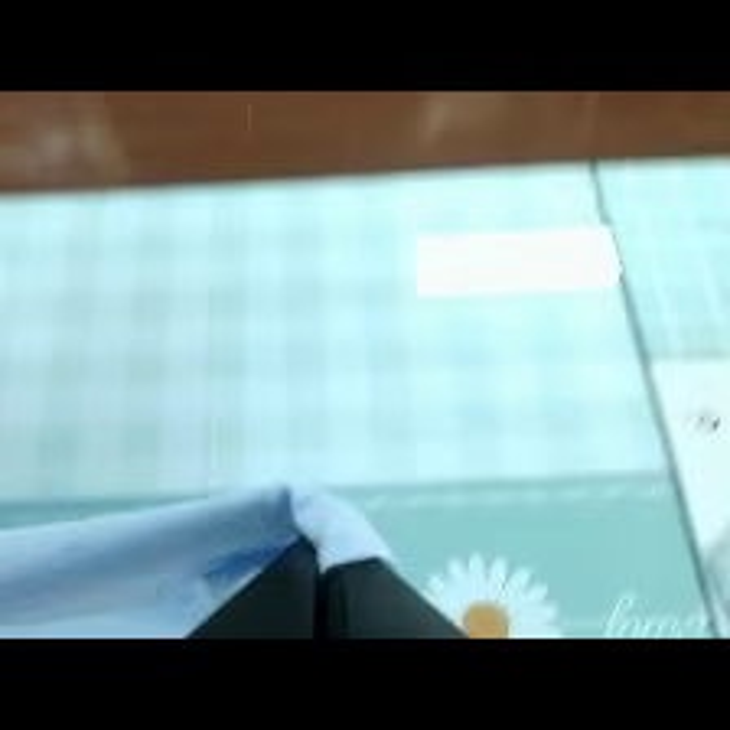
### Which of the surface at (584,321) or the surface at (180,128) is the shorter distance from the camera?
A. the surface at (180,128)
B. the surface at (584,321)
B

### How far are the surface at (454,347) and the surface at (591,536) from each other?
A. 42.5 cm
B. 21.3 cm
B

### Tell me the distance from the viewpoint to the surface at (663,425).
A. 36.7 cm
B. 67.6 cm
C. 19.9 cm
B

### What's the depth to the surface at (454,347)?
A. 72.1 cm
B. 138.0 cm
A

### For the surface at (291,601) and the surface at (591,536), which is farther from the camera?
A. the surface at (591,536)
B. the surface at (291,601)
A

